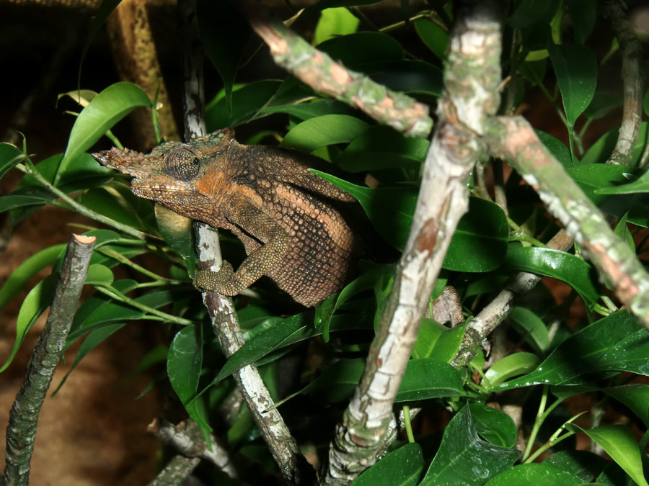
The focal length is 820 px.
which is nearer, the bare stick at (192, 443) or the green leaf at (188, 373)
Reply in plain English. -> In this photo, of the bare stick at (192, 443) and the green leaf at (188, 373), the one closer to the camera is the green leaf.
